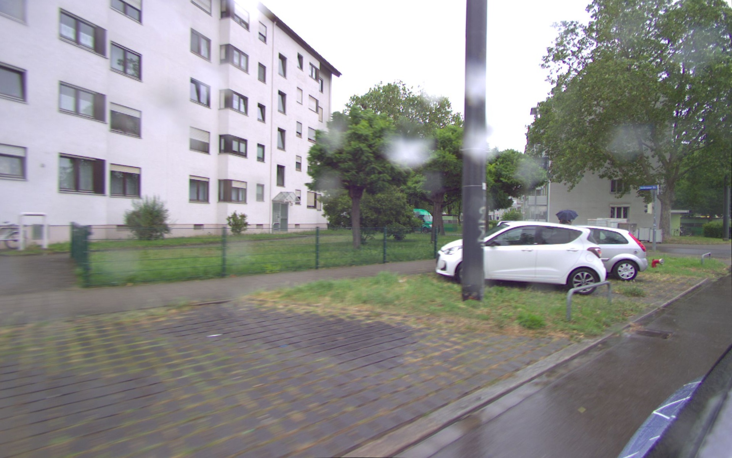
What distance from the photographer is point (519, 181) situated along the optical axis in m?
18.0

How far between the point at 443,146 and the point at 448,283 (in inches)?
301

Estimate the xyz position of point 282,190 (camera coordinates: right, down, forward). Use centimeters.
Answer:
(-608, -253, 2938)

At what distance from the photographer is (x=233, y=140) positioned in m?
24.5

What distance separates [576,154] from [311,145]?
2573 cm

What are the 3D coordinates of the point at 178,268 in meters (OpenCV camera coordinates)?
(-3.98, 0.93, 8.26)

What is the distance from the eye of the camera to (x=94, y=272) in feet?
25.6

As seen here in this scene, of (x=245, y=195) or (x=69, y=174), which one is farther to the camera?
(x=245, y=195)

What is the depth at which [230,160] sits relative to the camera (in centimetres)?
2405

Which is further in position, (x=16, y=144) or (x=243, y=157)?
(x=243, y=157)

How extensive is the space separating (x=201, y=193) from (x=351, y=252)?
614 inches

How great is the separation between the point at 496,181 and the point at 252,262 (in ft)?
41.0

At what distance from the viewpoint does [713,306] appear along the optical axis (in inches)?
285

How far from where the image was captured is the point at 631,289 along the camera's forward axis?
8.32 meters

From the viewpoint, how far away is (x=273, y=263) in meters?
10.00

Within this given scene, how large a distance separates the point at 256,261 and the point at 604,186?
40726mm

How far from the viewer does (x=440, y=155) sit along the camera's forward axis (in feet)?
47.1

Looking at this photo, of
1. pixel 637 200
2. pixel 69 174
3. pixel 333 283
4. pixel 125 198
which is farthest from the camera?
pixel 637 200

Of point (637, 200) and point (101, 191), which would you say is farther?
point (637, 200)

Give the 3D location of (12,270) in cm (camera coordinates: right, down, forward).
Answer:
(-782, 100, 849)

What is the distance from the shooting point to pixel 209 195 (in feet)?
77.0

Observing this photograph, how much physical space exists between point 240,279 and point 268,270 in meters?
1.29

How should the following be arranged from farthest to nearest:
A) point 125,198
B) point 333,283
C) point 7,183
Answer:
point 125,198 > point 7,183 > point 333,283
